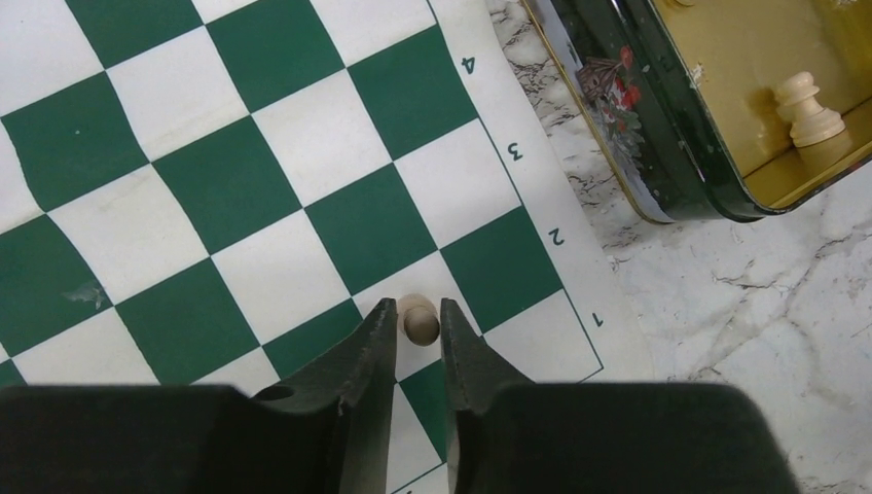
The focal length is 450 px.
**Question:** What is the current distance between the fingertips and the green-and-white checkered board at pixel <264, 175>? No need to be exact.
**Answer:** approx. 7 centimetres

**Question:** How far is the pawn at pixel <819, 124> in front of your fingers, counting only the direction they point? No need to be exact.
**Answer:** approx. 7 centimetres

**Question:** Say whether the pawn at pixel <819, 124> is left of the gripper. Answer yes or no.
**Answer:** no

